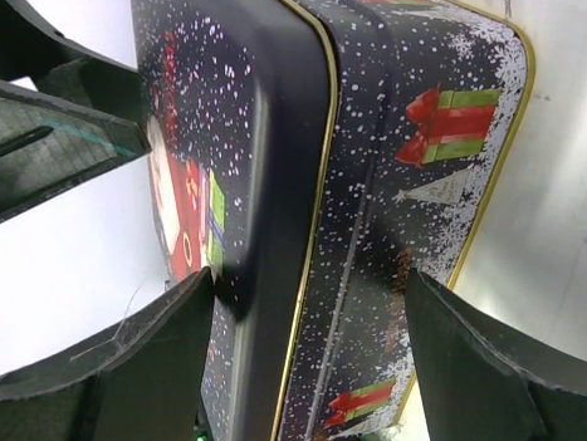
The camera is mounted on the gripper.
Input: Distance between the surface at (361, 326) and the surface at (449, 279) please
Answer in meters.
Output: Estimated: 0.033 meters.
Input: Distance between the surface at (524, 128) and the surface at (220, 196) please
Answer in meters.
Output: Estimated: 0.084 meters.
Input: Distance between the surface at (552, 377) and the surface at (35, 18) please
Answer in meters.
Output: Estimated: 0.297 meters.
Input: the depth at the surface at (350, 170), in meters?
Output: 0.114 meters from the camera.
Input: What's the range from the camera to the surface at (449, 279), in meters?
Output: Somewhere near 0.158 meters.
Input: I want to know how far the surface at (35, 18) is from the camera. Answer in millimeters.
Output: Roughly 268 millimeters from the viewpoint.
